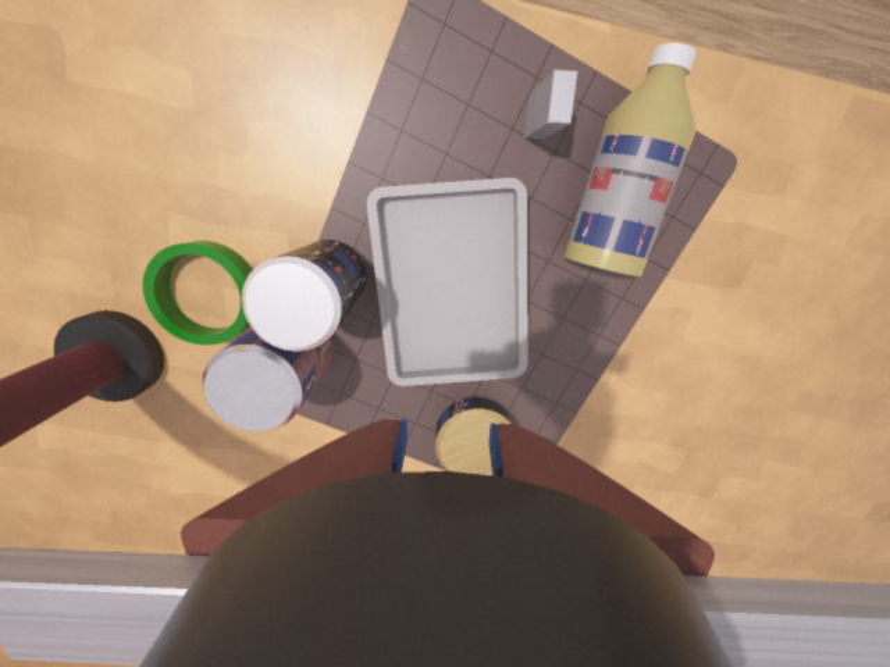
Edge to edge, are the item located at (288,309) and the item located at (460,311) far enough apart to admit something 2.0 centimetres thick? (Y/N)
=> N
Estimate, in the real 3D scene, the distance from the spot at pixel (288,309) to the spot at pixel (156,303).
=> 18.6 centimetres
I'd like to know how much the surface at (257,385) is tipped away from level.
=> 0 degrees
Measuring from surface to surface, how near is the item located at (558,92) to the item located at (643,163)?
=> 4.1 centimetres
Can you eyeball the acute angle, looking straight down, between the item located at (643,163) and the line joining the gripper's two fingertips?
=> 79 degrees
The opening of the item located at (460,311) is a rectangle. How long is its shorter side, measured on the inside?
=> 12.0 centimetres
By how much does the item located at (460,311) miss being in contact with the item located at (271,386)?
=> 5.4 centimetres
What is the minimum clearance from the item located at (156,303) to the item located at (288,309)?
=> 3.9 centimetres
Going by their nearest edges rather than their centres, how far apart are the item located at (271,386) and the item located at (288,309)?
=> 1.1 centimetres
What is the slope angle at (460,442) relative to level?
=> 0 degrees
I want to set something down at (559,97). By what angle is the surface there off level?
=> 2 degrees
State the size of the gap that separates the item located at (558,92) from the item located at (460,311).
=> 3.5 centimetres
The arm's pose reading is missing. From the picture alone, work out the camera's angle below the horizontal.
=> 71 degrees
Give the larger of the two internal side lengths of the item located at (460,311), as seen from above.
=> 16.9 centimetres
